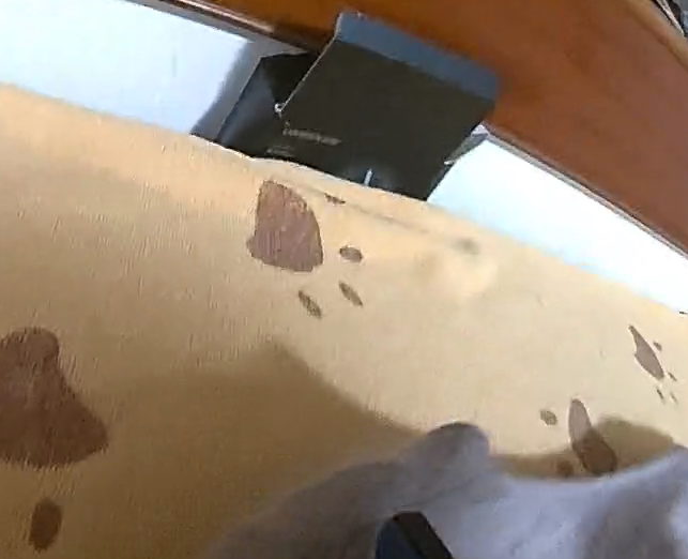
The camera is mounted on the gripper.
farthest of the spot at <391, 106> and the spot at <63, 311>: spot at <391, 106>
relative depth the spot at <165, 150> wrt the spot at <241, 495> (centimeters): 8
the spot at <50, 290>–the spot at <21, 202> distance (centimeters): 4
